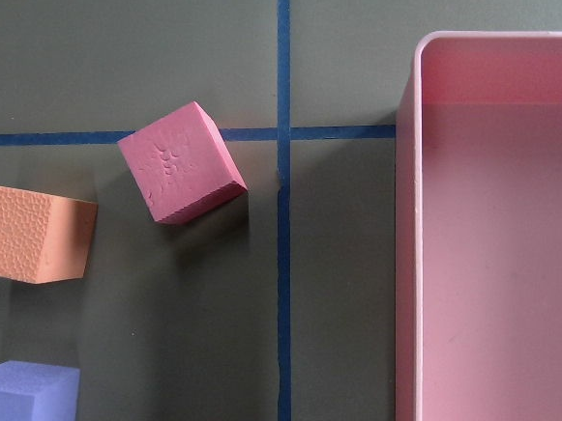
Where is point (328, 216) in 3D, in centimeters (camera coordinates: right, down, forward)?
(3.7, 0.5, 34.7)

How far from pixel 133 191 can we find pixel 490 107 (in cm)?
28.7

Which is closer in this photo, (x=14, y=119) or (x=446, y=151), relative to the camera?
(x=446, y=151)

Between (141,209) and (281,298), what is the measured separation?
0.132m

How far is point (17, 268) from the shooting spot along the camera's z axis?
30.0cm

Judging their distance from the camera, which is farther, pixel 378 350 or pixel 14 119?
pixel 14 119

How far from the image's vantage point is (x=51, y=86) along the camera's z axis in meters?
0.371

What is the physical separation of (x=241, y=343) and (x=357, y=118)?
19.8 cm

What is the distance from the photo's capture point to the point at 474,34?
0.246m

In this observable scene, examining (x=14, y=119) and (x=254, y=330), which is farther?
(x=14, y=119)

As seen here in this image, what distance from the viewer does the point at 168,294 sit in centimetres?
35.3

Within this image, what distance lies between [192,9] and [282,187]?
0.540ft

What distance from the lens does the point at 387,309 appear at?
34.0 cm

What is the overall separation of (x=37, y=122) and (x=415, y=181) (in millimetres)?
307

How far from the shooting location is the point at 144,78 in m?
0.365

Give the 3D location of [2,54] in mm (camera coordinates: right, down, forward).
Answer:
(-233, -131, 376)

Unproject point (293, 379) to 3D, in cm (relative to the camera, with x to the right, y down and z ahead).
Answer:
(1.0, 13.0, 34.2)

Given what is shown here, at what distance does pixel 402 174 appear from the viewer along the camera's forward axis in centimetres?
29.8

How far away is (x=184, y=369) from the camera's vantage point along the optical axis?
34.9cm

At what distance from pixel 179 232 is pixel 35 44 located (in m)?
0.200

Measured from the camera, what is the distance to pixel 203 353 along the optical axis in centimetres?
34.9
